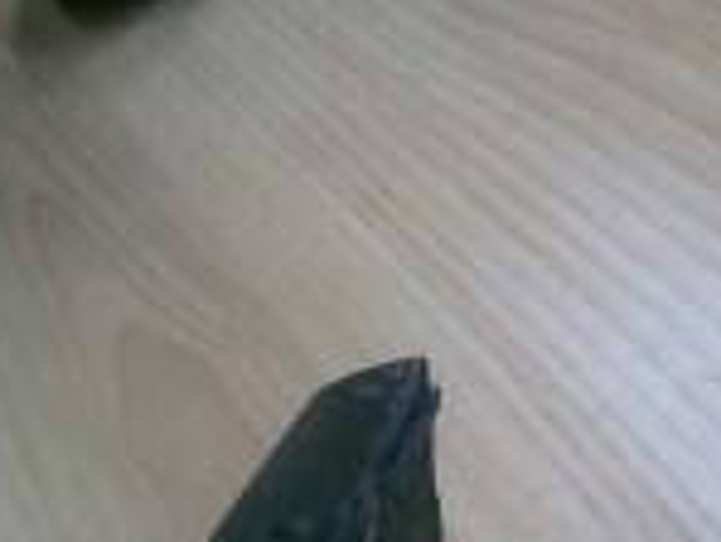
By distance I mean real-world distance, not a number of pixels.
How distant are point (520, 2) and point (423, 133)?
0.145 ft

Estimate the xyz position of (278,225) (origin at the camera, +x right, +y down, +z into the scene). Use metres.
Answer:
(-0.017, -0.010, 0.248)

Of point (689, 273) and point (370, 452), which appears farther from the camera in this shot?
point (689, 273)

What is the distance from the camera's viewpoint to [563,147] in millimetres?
227

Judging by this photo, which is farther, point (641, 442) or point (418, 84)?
point (418, 84)

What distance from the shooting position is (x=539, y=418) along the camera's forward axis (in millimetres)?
189

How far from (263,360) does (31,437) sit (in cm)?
5.3

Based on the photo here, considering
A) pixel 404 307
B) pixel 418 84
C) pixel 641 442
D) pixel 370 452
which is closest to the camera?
pixel 370 452

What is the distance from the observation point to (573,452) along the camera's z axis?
7.17 inches

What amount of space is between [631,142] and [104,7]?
17.4 centimetres

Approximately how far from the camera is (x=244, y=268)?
244mm

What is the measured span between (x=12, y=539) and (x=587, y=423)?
0.118 metres

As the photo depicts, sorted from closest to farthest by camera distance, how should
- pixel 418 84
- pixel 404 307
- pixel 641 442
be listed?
pixel 641 442 < pixel 404 307 < pixel 418 84

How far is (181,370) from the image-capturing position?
9.18 inches

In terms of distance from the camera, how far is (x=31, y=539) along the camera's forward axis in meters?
0.223

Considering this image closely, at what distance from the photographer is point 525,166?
228 millimetres

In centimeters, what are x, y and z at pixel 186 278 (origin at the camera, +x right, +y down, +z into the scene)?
(-3.7, 0.2, 25.0)

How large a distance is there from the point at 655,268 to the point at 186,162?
125 millimetres

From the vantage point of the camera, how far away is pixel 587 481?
0.582ft

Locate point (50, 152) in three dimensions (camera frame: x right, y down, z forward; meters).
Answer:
(-0.076, -0.029, 0.298)

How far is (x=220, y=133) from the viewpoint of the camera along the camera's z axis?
276 mm

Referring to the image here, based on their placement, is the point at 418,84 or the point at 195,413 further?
the point at 418,84

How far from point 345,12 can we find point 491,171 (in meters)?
0.077
